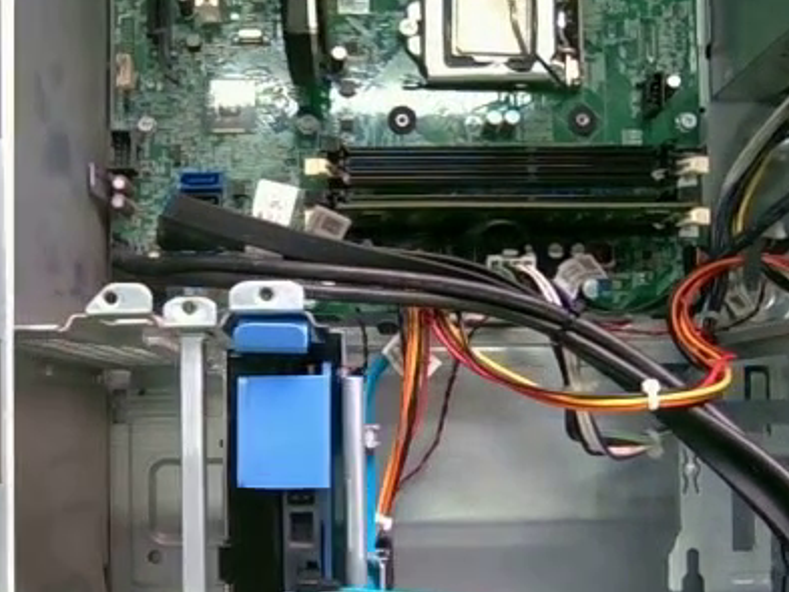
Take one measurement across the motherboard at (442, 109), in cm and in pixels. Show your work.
Physical size ≈ 24.3 cm
Opposite edges: (111, 109), (699, 109)
Size in pixels = 699 - 111 = 588 px
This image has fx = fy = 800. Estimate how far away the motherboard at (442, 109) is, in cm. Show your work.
Distance from the camera = focal length * physical size / size in pixels = 800 * 24.3 / 588 = 33.1 cm
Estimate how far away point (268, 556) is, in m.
0.185
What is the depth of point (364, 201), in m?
0.319
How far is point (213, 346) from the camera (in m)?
0.193
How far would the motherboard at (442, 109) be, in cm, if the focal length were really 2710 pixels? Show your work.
Distance from the camera = focal length * physical size / size in pixels = 2710 * 24.3 / 588 = 112.0 cm
